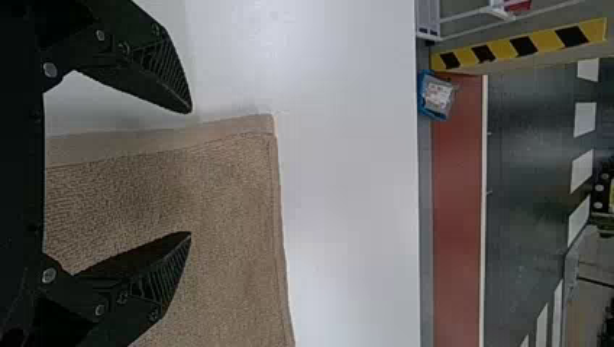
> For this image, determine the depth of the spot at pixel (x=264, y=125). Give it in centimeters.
27.4 cm
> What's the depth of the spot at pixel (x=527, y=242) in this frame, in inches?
145.9 in
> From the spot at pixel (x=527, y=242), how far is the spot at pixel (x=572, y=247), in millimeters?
2665 mm
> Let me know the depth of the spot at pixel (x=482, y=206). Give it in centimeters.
272.8 cm
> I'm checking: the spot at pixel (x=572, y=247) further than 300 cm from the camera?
yes
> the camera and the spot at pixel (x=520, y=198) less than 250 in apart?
yes
